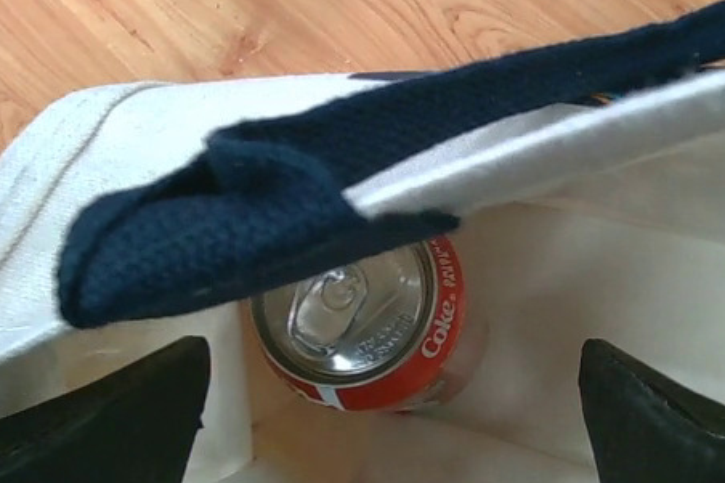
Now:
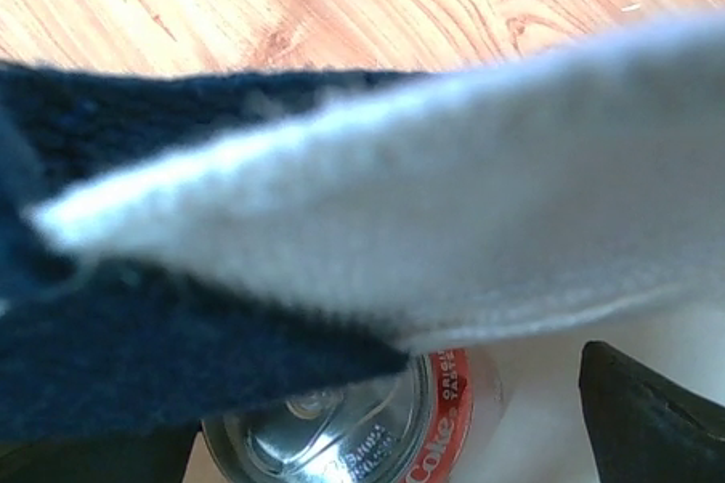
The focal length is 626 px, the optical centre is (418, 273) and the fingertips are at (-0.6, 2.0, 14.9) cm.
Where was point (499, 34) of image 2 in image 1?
[438, 22]
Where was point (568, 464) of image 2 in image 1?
[549, 376]
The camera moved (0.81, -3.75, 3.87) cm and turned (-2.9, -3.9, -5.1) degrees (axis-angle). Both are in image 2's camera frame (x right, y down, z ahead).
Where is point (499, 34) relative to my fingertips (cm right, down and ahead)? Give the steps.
In image 1: (438, 22)
Lens distortion: small
Without the rotation = (438, 22) rotated by (2.9, 3.9, 5.1) degrees = (506, -12)
Parallax in y = -12 - 34 = -46 px
Pixels from centre = -12 - 273 = -285 px
Depth = (focal length × move down - pixels from centre × move ahead) / parallax = (626 × (-3.75) - (-285) × 3.87) / (-46) = (-2347.5 - (-1102.95)) / (-46) = -1244.55 / (-46) = 27.1 cm
Right of the camera = (x - centre x) × depth / focal length = (499 - 418) × 27.1 / 626 = 3.5 cm
Down from the camera = (y - centre y) × depth / focal length = (34 - 273) × 27.1 / 626 = -10.3 cm
Offset = (right, down, depth) - fingertips = (3.5, -10.3, 27.1) - (-0.6, 2.0, 14.9) = (4.1, -12.3, 12.2) cm
Is that point where the fingertips would close? no
